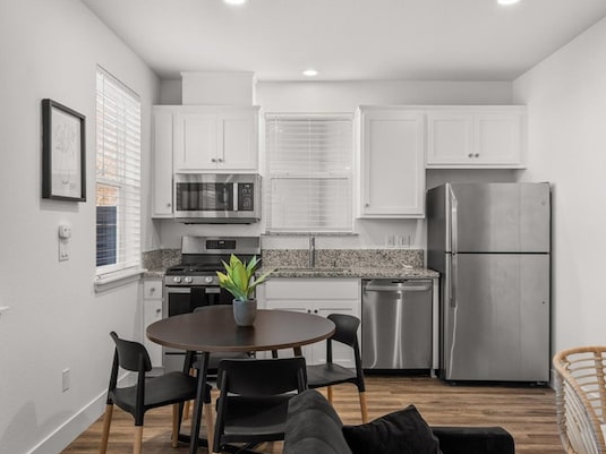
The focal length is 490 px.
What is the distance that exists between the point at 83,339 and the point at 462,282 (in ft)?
9.25

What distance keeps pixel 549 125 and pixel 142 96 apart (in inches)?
136

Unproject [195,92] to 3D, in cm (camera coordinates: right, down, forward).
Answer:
(-98, -123, 449)

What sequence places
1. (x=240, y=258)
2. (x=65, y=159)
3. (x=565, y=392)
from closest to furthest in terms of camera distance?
(x=565, y=392) → (x=65, y=159) → (x=240, y=258)

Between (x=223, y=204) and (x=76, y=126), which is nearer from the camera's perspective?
(x=76, y=126)

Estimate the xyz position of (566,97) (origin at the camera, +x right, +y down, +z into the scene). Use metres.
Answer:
(2.03, -0.99, 3.66)

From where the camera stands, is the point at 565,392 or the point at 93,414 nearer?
the point at 565,392

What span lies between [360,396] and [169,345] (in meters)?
1.23

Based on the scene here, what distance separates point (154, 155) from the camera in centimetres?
447

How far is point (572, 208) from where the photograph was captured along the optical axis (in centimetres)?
356

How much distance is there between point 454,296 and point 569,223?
3.38 feet

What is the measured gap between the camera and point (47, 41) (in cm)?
276

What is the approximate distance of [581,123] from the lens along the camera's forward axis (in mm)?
3445

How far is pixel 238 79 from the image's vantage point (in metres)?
4.47

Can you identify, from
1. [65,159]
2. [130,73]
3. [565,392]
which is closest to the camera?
[565,392]

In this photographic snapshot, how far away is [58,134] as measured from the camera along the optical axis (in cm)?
284

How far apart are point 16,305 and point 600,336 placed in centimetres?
349

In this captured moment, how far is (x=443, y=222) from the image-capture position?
403 cm

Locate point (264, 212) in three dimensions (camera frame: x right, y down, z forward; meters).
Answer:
(-0.37, -0.14, 4.78)

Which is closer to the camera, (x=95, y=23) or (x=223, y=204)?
(x=95, y=23)

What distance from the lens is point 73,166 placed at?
3.00 metres

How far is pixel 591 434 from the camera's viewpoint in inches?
67.2

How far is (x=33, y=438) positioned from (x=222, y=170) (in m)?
2.53
